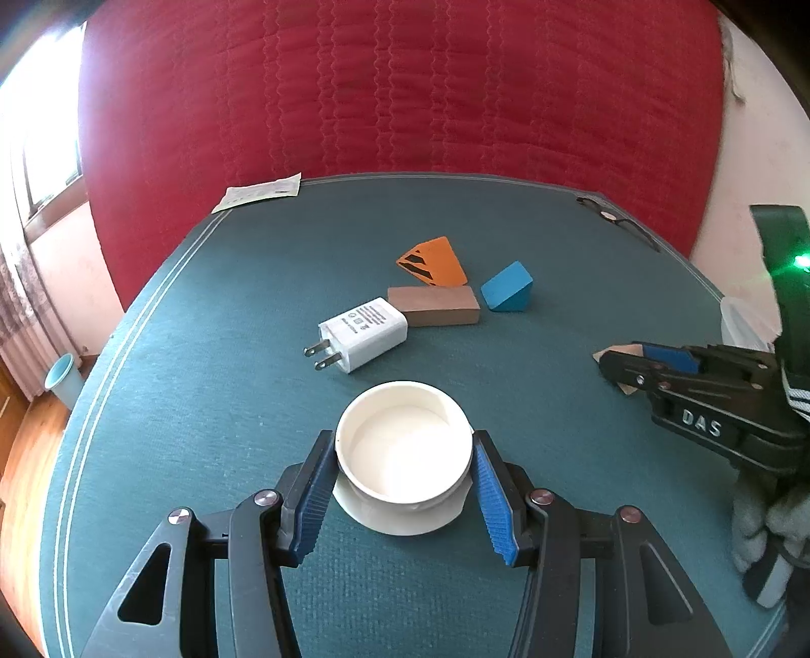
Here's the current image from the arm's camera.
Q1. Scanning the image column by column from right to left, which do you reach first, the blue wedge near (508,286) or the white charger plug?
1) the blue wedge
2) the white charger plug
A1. 1

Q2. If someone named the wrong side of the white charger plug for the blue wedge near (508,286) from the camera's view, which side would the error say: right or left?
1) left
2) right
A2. 1

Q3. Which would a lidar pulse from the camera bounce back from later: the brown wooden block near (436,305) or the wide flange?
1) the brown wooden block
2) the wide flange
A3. 1

